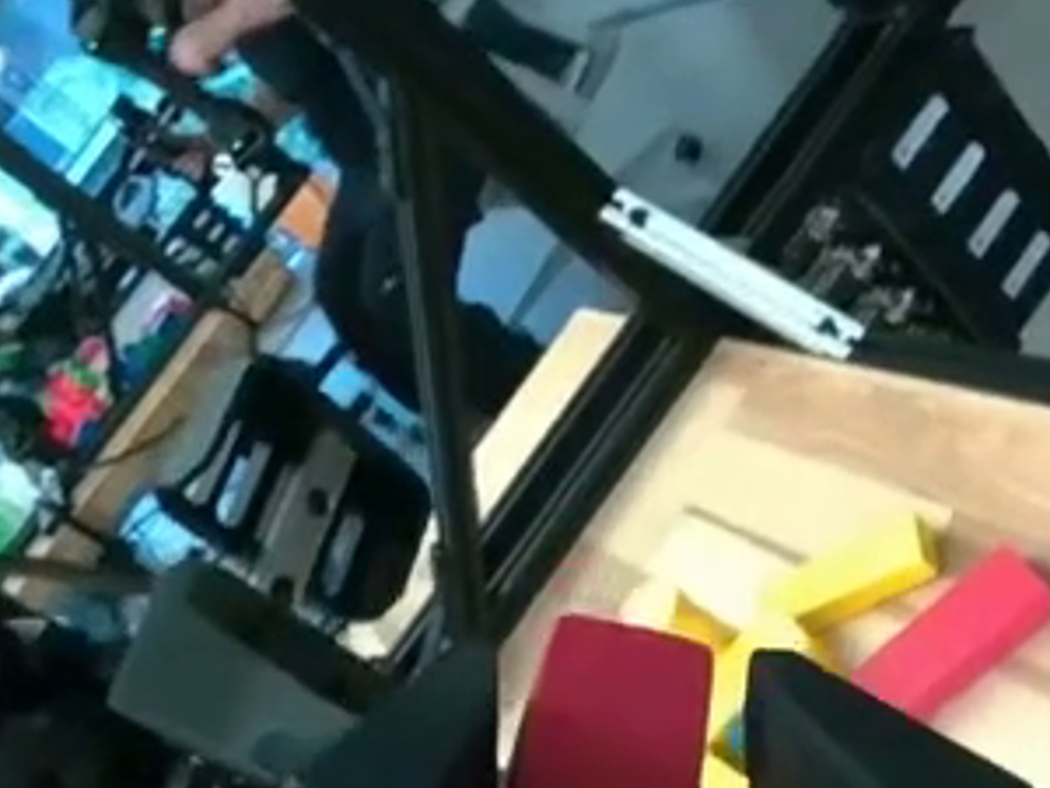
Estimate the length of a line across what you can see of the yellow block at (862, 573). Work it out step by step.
True size ≈ 6.6 cm
Opposite edges: (780, 613), (932, 541)
Apparent size = √((932 − 780)² + (613 − 541)²) = 168 px
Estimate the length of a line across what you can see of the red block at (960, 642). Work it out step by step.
True size ≈ 2.9 cm
Opposite edges: (930, 608), (986, 670)
Apparent size = √((986 − 930)² + (670 − 608)²) = 84 px
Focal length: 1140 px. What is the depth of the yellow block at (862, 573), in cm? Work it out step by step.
Distance from the camera = focal length × true size ÷ apparent size = 1140 × 6.6 ÷ 168 = 44.8 cm
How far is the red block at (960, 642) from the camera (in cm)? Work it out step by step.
Distance from the camera = focal length × true size ÷ apparent size = 1140 × 2.9 ÷ 84 = 39.4 cm
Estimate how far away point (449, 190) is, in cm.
58.0
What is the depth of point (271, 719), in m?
0.180
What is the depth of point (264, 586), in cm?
21.2
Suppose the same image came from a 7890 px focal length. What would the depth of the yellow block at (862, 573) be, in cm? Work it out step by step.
Distance from the camera = focal length × true size ÷ apparent size = 7890 × 6.6 ÷ 168 = 310.0 cm
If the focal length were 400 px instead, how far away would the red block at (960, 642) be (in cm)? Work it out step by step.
Distance from the camera = focal length × true size ÷ apparent size = 400 × 2.9 ÷ 84 = 13.8 cm
